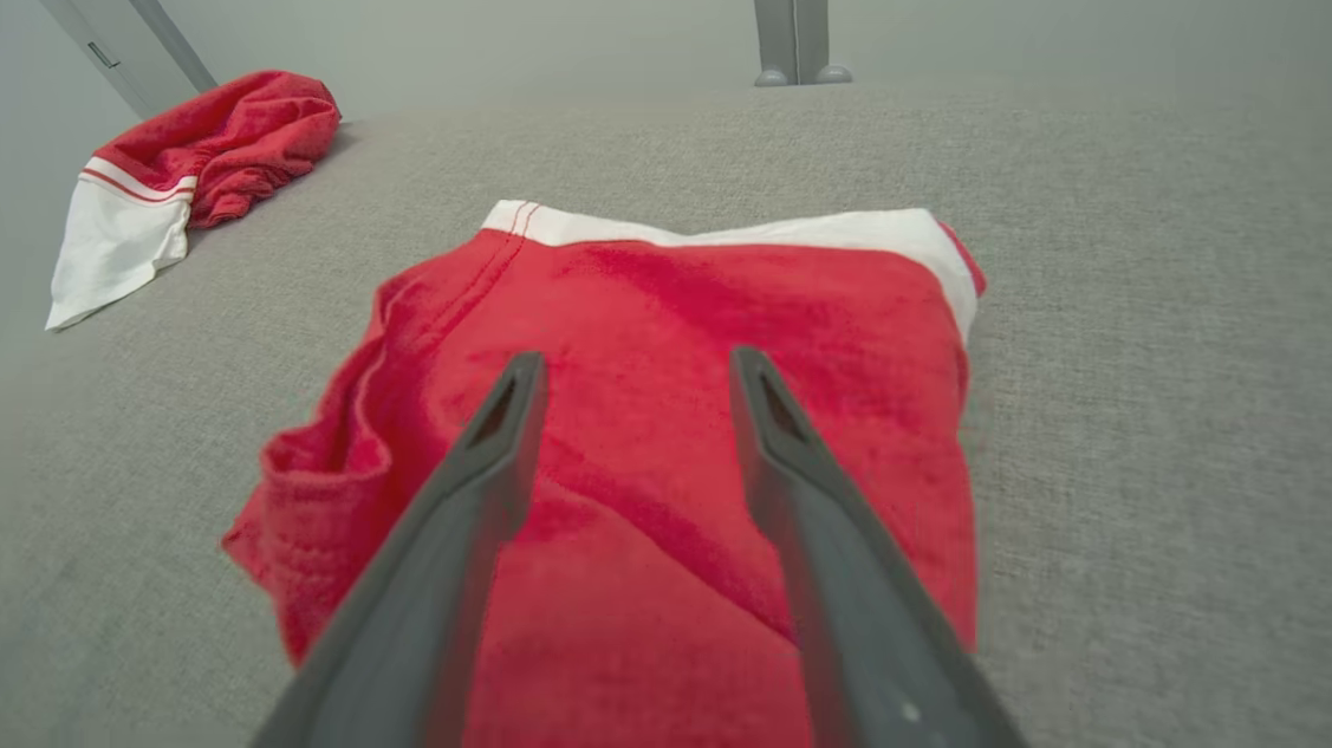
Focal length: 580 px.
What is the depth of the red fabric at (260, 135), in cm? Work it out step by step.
Physical size ~ 14.4 cm
Edge pixels: (152, 188), (333, 100)
Size in the image = sqrt((333 - 152)**2 + (188 - 100)**2) = 201 px
Depth = focal length * physical size / size in the image = 580 * 14.4 / 201 = 41.6 cm
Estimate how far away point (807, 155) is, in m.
0.275
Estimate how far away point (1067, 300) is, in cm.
18.1
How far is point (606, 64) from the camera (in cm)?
71.4
